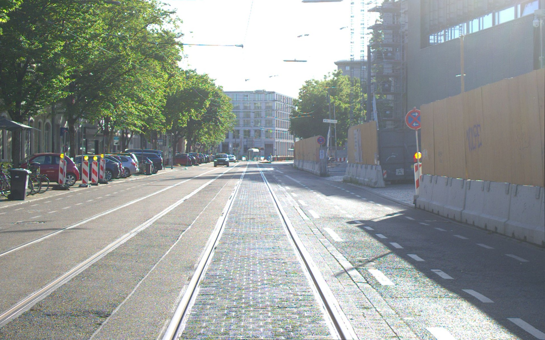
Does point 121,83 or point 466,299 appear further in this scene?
point 121,83

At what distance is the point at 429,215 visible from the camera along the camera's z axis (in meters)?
25.9

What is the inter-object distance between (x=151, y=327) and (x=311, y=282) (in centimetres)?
340

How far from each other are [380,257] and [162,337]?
6.71 metres

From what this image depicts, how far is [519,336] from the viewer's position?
8.21 meters

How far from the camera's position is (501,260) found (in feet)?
46.9

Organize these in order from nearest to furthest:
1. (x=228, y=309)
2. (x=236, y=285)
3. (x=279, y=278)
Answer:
(x=228, y=309), (x=236, y=285), (x=279, y=278)

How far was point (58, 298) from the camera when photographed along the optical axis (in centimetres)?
1009

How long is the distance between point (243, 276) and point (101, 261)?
2443 mm

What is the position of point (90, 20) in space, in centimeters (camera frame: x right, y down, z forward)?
(-747, -600, 4024)

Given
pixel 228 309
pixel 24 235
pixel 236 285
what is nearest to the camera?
pixel 228 309

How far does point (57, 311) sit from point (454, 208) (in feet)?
53.7

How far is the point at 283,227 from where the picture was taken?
20338 millimetres

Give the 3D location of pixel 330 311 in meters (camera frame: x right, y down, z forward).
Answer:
(0.57, 1.37, 9.24)

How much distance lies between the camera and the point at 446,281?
11732 mm

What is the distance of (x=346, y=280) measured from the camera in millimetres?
11800

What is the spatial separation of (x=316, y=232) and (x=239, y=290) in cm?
844

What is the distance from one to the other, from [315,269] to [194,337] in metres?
4.96

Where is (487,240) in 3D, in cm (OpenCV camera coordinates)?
(396, 135, 1779)

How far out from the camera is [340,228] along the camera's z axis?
20.1 meters

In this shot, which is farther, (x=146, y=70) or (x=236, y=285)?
(x=146, y=70)

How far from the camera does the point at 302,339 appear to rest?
8.12 m

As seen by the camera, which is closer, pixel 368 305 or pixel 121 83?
pixel 368 305
